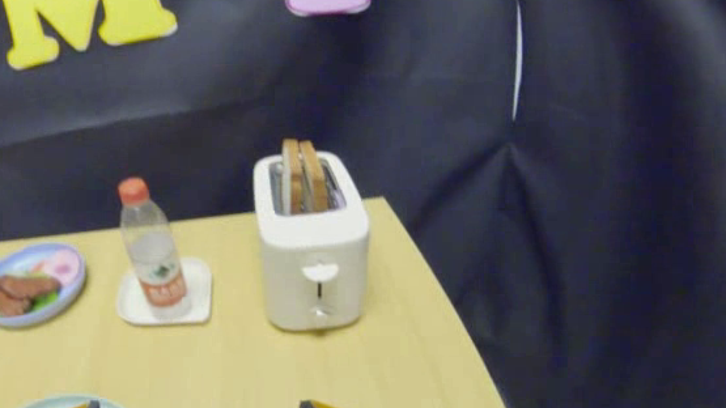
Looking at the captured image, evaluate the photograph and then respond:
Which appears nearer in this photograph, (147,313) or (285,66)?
(147,313)

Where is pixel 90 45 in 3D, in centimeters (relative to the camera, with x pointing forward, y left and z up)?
(61.2, 46.9, 35.9)

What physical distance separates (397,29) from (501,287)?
2.356 ft

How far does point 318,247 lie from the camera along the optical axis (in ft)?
1.426

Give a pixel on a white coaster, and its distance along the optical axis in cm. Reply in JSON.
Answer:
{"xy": [196, 307], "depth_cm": 52.0}

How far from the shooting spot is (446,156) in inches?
36.85

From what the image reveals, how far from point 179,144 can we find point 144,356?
0.490 meters

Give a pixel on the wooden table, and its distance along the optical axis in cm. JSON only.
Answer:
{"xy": [219, 366], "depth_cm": 44.2}

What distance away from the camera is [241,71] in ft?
2.410

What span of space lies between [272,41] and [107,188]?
482 millimetres

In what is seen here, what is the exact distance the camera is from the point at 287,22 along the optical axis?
71.9cm

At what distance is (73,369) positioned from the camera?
0.396 m

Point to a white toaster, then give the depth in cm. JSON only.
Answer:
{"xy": [314, 253], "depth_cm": 43.7}

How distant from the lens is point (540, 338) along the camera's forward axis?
34.51 inches

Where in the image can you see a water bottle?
(156, 253)

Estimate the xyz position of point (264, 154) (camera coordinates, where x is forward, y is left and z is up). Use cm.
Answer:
(82.8, 19.3, 11.4)

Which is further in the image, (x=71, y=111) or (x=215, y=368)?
(x=71, y=111)

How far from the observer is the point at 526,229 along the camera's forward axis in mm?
920

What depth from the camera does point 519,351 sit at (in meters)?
0.946

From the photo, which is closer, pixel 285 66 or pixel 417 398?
pixel 417 398

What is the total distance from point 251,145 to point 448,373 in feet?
1.965
